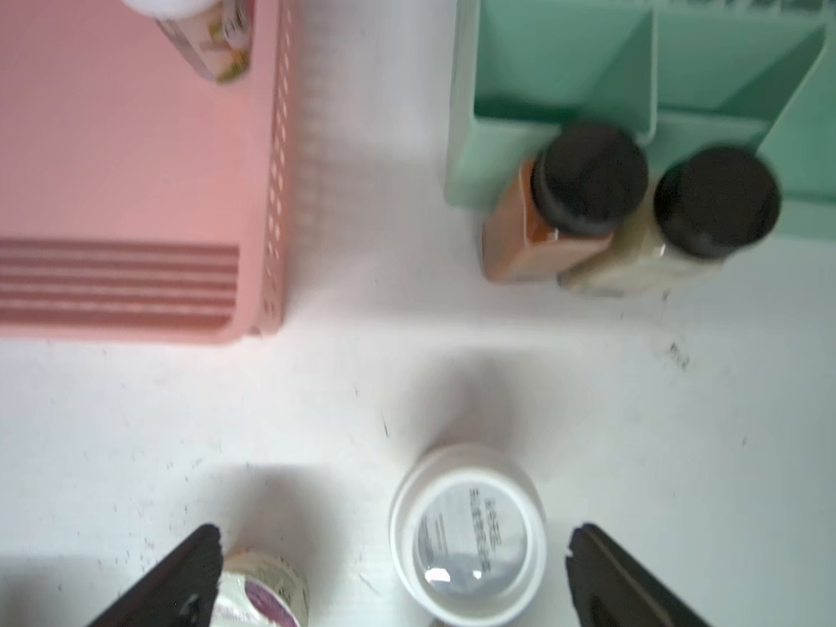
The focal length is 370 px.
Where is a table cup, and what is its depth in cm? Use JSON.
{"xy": [470, 537], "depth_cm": 17.0}
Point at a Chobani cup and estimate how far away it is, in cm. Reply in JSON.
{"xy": [258, 611], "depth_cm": 18.1}
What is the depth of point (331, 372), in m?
0.25
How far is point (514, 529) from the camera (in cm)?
16.8
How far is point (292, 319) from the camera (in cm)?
24.9
